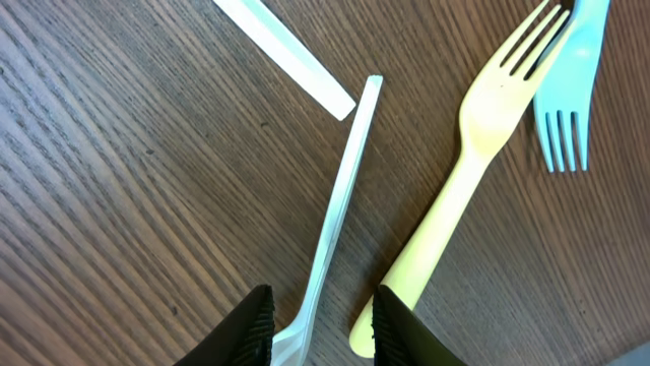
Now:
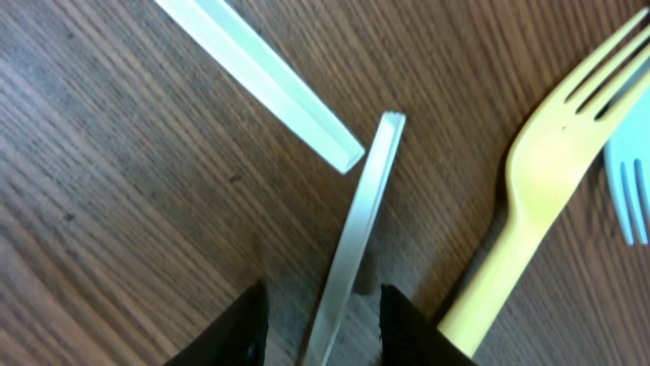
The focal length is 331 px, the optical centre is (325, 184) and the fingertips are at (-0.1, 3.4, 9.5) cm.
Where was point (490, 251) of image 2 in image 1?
[449, 179]
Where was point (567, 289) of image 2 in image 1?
[514, 214]
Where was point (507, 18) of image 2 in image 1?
[456, 6]
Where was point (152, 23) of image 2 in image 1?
[209, 15]
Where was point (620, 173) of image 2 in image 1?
[545, 120]
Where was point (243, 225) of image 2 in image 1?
[269, 158]
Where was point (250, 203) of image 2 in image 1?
[274, 142]
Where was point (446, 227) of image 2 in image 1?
[417, 162]
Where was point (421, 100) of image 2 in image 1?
[396, 66]
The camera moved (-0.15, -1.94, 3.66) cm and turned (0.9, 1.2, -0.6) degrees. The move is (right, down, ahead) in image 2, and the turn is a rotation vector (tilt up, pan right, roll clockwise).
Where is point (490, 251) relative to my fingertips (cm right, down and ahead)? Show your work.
In image 1: (449, 179)
Lens distortion: small
Without the rotation = (449, 179) rotated by (-0.9, -1.2, 0.6) degrees = (441, 185)
Disparity in y = 185 - 251 = -66 px
Pixels from centre = 185 - 184 = 1 px
Depth = (focal length * move down - pixels from centre * move ahead) / disparity = (331 * (-1.94) - 1 * 3.66) / (-66) = (-642.14 - 3.66) / (-66) = -645.8 / (-66) = 9.8 cm
Right of the camera = (x - centre x) * depth / focal length = (490 - 325) * 9.8 / 331 = 4.9 cm
Down from the camera = (y - centre y) * depth / focal length = (251 - 184) * 9.8 / 331 = 2.0 cm
Offset = (right, down, depth) - fingertips = (4.9, 2.0, 9.8) - (-0.1, 3.4, 9.5) = (5.0, -1.4, 0.3) cm
Between the fingers? maybe
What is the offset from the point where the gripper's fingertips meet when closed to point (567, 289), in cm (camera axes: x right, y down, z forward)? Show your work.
In image 1: (514, 214)
Lens distortion: small
Without the rotation = (514, 214) rotated by (-0.9, -1.2, 0.6) degrees = (505, 221)
Disparity in y = 221 - 289 = -68 px
Pixels from centre = 221 - 184 = 37 px
Depth = (focal length * move down - pixels from centre * move ahead) / disparity = (331 * (-1.94) - 37 * 3.66) / (-68) = (-642.14 - 135.42) / (-68) = -777.56 / (-68) = 11.4 cm
Right of the camera = (x - centre x) * depth / focal length = (567 - 325) * 11.4 / 331 = 8.3 cm
Down from the camera = (y - centre y) * depth / focal length = (289 - 184) * 11.4 / 331 = 3.6 cm
Offset = (right, down, depth) - fingertips = (8.3, 3.6, 11.4) - (-0.1, 3.4, 9.5) = (8.4, 0.2, 1.9) cm
Between the fingers? no
